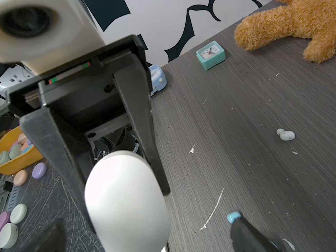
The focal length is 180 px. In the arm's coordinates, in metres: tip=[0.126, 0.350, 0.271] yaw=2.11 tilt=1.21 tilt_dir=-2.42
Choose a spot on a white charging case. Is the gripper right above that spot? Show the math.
White charging case: at (127, 212)
Spot straight below the gripper: (149, 226)
Error right in the image ≈ -0.006 m
Error up in the image ≈ 0.005 m
Image right, in the arm's axes = (cos(yaw), sin(yaw)) = (cos(2.11), sin(2.11)) = (-0.513, 0.858)
Image up, in the arm's axes = (-sin(yaw), cos(yaw)) = (-0.858, -0.513)
Move = error right × image right + error up × image up = -0.006 × (-0.513, 0.858) + 0.005 × (-0.858, -0.513) = (-0.001, -0.008) m
Target = tip + move = (0.126, 0.350) + (-0.001, -0.008) = (0.125, 0.342) m
Distance to move = √((-0.001)² + (-0.008)²) = 0.008 m
Lined up (within 0.02 m)? 0.008 < 0.02, so yes
